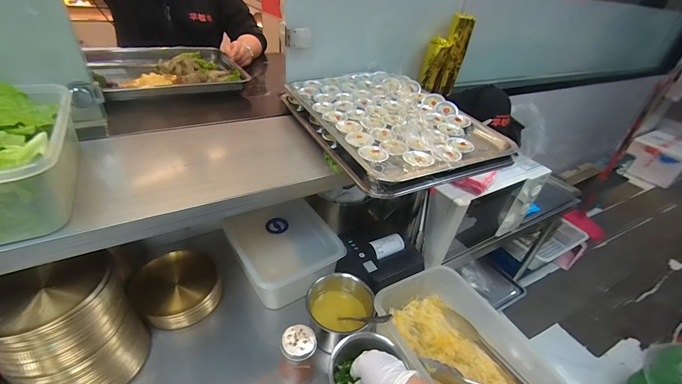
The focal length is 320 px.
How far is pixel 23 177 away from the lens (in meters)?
0.36

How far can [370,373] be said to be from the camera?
0.49 m

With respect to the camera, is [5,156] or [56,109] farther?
[56,109]

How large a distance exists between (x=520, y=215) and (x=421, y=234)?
48.0 centimetres

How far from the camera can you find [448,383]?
537mm

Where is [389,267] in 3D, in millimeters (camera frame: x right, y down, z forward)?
(108, 167, 704)

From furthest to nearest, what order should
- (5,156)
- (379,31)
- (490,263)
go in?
(490,263) → (379,31) → (5,156)

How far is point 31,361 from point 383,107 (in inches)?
30.25

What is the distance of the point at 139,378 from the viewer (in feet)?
1.94

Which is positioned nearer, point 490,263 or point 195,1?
point 195,1

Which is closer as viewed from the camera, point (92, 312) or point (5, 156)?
point (5, 156)

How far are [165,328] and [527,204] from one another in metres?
1.09

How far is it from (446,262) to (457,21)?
4.056 ft

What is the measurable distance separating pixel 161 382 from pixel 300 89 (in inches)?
27.29

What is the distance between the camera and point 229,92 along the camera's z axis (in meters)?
0.91

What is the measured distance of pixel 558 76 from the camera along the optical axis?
1.45 m

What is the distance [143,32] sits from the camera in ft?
3.75

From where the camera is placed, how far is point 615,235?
7.038 feet

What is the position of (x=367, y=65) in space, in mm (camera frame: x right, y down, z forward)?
(82, -388, 974)

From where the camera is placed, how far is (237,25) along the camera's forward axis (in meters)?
1.26

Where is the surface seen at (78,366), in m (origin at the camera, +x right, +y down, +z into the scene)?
(-0.430, 0.286, 0.521)

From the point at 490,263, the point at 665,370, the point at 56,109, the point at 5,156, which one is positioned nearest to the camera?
the point at 5,156

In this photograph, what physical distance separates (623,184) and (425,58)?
1834 mm
